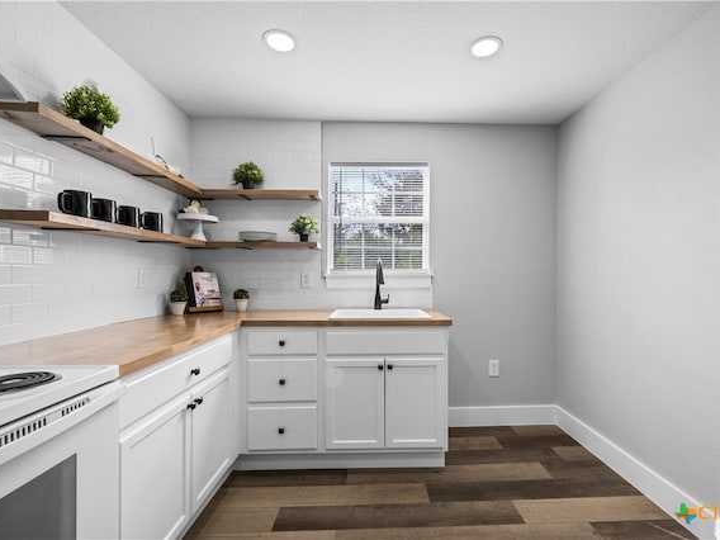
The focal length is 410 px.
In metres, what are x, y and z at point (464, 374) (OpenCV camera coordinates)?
(0.82, 0.82, 3.21)

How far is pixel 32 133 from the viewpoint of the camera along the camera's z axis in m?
1.72

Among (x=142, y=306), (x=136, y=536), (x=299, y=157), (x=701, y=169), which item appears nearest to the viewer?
(x=136, y=536)

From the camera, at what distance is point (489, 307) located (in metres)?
3.22

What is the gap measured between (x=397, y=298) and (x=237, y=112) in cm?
182

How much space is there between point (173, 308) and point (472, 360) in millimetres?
2208

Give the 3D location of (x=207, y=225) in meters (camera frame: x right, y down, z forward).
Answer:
(-1.16, -0.34, 3.20)

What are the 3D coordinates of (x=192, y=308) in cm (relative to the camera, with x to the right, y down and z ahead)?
(-115, 27, 290)

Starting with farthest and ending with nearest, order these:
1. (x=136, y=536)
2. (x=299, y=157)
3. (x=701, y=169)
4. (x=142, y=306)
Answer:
(x=299, y=157)
(x=142, y=306)
(x=701, y=169)
(x=136, y=536)

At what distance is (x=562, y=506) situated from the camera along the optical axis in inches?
82.3

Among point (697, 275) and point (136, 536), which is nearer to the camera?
point (136, 536)

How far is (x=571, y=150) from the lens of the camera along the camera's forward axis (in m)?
3.00

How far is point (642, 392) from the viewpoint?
7.27 feet

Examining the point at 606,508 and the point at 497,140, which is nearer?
the point at 606,508

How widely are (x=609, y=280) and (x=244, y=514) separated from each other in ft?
8.13

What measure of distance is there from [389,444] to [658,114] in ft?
7.75

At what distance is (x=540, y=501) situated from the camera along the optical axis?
2.14 meters

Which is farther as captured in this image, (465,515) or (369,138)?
(369,138)

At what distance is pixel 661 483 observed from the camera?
80.9 inches

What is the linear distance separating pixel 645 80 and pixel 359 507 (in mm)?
2748

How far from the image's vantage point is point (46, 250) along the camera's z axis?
70.9 inches

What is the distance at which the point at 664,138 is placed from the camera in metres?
2.05

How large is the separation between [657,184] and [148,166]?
8.82ft
